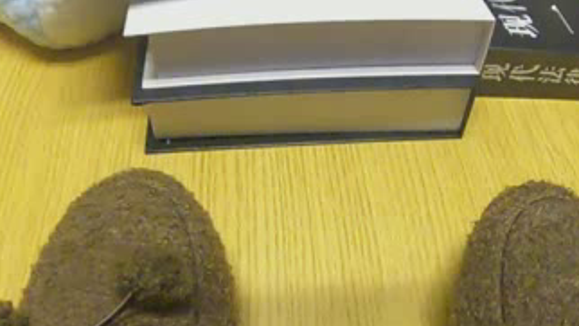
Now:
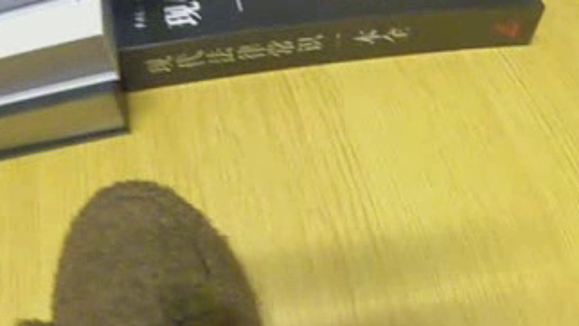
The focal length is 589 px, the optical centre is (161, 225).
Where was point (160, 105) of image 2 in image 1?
[488, 114]
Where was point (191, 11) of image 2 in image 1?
[525, 23]
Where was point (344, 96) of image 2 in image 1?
out of view
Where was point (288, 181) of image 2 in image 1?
out of view
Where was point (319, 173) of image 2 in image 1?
out of view
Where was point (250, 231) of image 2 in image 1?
out of view
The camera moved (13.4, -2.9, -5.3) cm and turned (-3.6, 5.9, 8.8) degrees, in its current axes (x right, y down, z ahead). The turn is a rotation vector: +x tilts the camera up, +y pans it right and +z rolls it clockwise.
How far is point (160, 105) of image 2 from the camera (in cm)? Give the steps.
In image 1: (488, 114)
Lens distortion: too large to triangulate
Estimated depth: about 34.6 cm
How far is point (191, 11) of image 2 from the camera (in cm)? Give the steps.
In image 1: (525, 23)
Lens distortion: too large to triangulate
Estimated depth: about 32.7 cm
